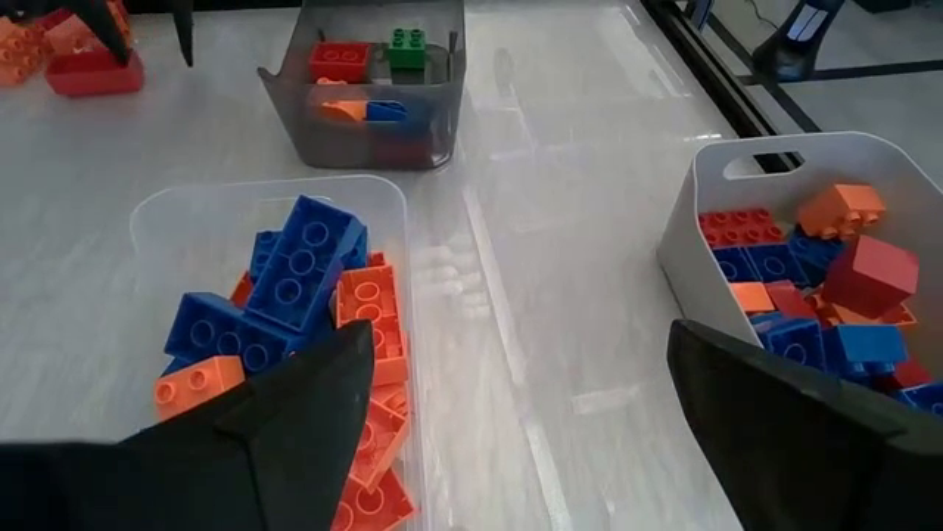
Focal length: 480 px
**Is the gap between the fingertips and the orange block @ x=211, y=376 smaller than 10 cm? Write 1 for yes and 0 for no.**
0

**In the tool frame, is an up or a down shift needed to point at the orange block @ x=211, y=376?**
Move the gripper down.

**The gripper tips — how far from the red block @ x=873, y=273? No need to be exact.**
Estimated at 26 cm.

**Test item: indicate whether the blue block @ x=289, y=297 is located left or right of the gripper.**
Left, as far as I can tell.

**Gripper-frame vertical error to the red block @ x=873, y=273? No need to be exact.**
The up/down offset of the red block @ x=873, y=273 from the tool axis, in the gripper frame, is 4 cm down.

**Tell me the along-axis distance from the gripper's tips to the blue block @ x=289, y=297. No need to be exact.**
About 13 cm, forward only.

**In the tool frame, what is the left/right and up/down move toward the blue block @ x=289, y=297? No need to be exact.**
Go 10 cm to the left and 4 cm down.

